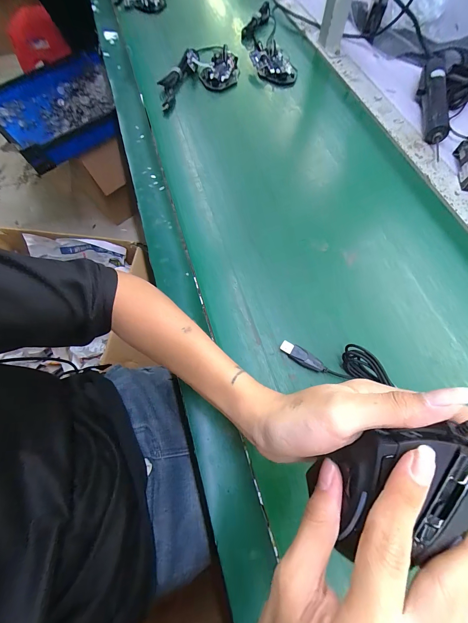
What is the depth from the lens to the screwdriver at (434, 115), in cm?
46.2
